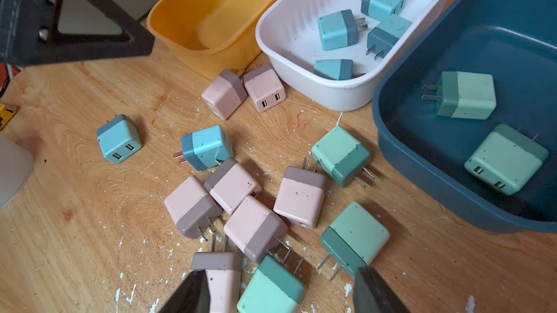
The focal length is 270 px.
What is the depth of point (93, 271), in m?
0.285
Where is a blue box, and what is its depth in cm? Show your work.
Pixel: (117, 134)
Edge pixels: (107, 123), (129, 156)
Apparent size = √((129 − 107)² + (156 − 123)²) = 40 px
Real size ≈ 4.9 cm
Distance from the camera = focal length × real size / apparent size = 270 × 4.9 / 40 = 33.1 cm
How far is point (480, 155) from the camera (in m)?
0.234
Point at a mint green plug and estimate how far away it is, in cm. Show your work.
Pixel: (509, 156)
Edge pixels: (487, 183), (526, 136)
Apparent size = √((526 − 487)² + (183 − 136)²) = 61 px
Real size ≈ 5.0 cm
Distance from the camera = focal length × real size / apparent size = 270 × 5.0 / 61 = 22.1 cm
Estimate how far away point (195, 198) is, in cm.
27.2
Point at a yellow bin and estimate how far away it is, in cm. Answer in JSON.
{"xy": [202, 19], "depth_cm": 45.7}
